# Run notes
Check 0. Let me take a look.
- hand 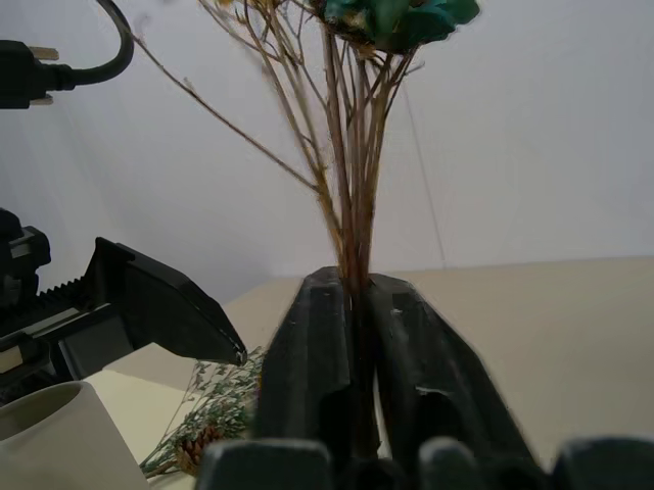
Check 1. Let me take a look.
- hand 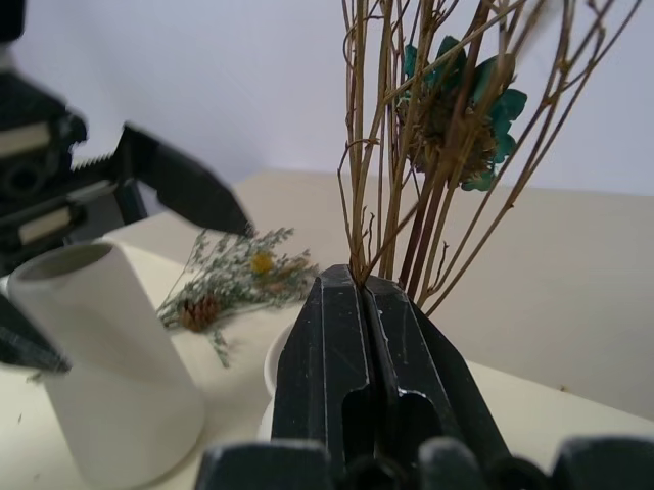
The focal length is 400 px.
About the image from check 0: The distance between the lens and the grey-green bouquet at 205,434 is 32.9 centimetres.
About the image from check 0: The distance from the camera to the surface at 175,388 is 50.6 centimetres.
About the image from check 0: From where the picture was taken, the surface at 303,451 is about 5.1 centimetres away.
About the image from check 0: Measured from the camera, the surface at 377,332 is 7.1 centimetres away.
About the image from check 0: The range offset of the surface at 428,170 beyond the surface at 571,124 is 12.4 centimetres.
